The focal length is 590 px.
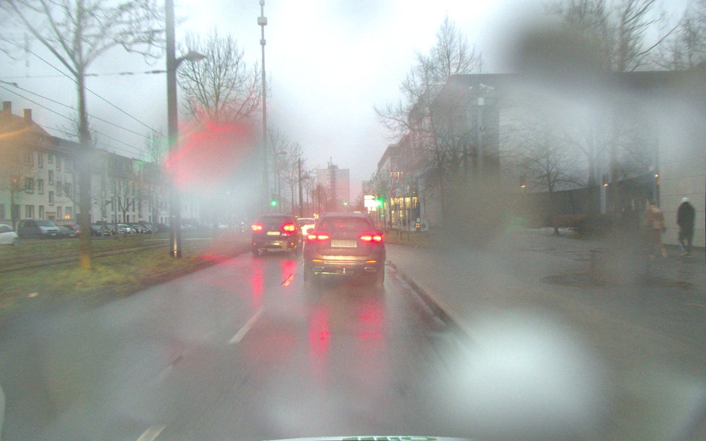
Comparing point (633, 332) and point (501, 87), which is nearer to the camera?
point (633, 332)

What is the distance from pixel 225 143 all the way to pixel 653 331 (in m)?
21.7

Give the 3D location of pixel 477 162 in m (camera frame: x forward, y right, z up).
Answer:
(32.05, 6.43, 2.77)

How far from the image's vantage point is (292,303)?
497 inches

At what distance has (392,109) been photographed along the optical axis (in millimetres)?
31286

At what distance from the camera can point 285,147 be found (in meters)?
52.9

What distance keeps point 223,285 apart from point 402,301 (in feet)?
13.5

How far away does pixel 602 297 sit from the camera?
1015 cm

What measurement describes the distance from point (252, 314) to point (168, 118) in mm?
10957

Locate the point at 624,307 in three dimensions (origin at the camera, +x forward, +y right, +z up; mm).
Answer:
(9267, 4151, -1342)

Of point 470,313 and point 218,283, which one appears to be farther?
point 218,283

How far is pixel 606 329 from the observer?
303 inches

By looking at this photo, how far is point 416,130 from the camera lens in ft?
120

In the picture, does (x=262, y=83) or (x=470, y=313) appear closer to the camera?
(x=470, y=313)

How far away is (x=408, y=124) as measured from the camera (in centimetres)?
3089

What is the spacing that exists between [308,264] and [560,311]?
17.9 feet

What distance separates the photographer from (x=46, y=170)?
74.9 m

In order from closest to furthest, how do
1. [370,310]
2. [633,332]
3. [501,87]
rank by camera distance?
[633,332] < [370,310] < [501,87]

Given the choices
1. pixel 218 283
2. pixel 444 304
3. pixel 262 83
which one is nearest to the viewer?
pixel 444 304

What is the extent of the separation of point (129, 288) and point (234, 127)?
15.9 m

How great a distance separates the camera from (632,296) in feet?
33.6

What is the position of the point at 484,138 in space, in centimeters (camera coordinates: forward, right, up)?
(3181, 675, 400)

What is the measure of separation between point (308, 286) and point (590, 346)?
23.0ft
